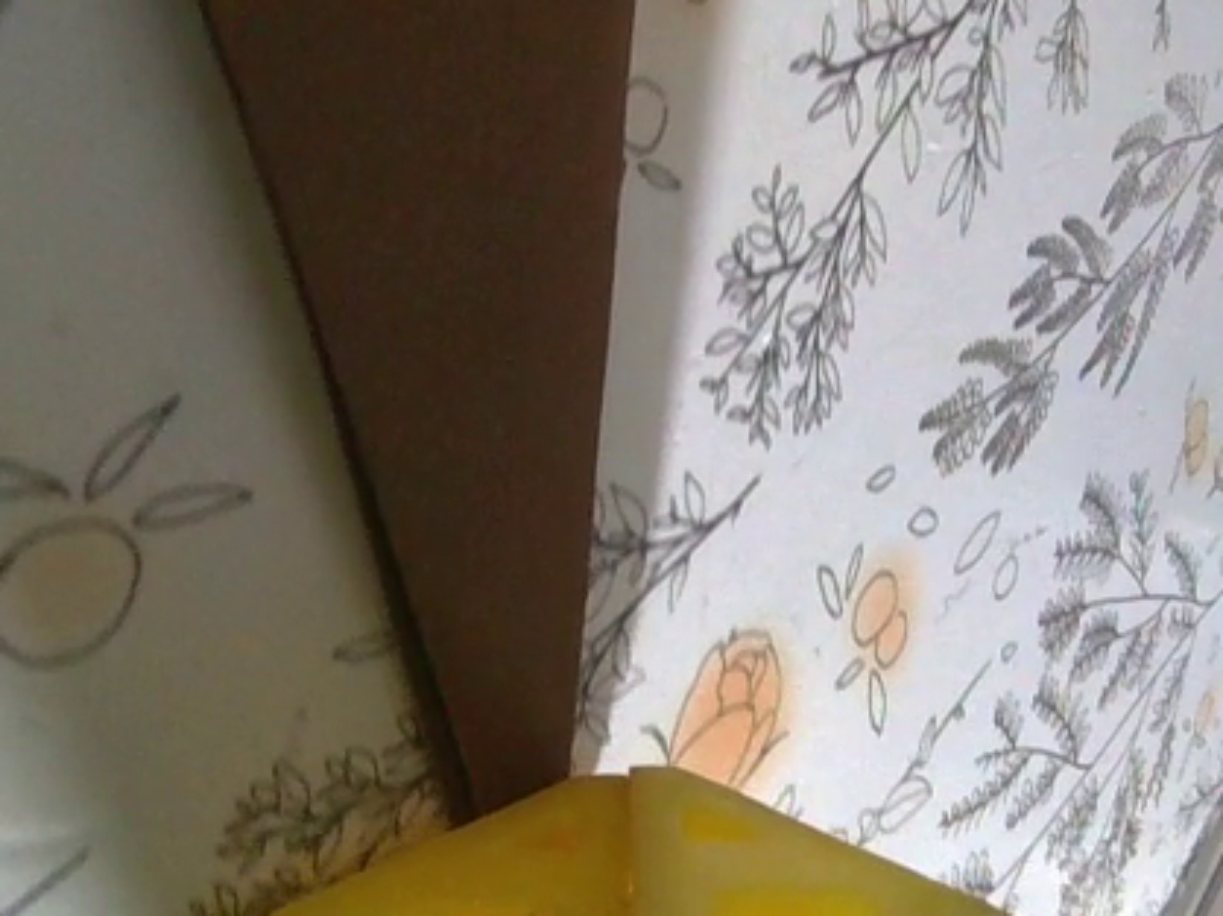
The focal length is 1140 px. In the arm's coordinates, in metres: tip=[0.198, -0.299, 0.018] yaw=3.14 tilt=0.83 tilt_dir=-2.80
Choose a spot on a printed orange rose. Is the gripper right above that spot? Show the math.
Printed orange rose: at (727, 733)
Going straight down, the gripper lands at: (591, 811)
Offset right in the picture ≈ 0.018 m
Offset up in the picture ≈ 0.000 m
Picture right, in the arm's axes = (cos(yaw), sin(yaw)) = (cos(3.14), sin(3.14)) = (-1.000, 0.002)
Picture up, in the arm's axes = (-sin(yaw), cos(yaw)) = (-0.002, -1.000)
Move = offset right * picture right + offset up * picture up = 0.018 * (-1.000, 0.002) + 0.000 * (-0.002, -1.000) = (-0.018, 0.000) m
Target = tip + move = (0.198, -0.299) + (-0.018, 0.000) = (0.180, -0.299) m
Length of the move = sqrt((-0.018)^2 + 0.000^2) = 0.018 m
Lined up (within 0.02 m)? 0.018 < 0.02, so yes
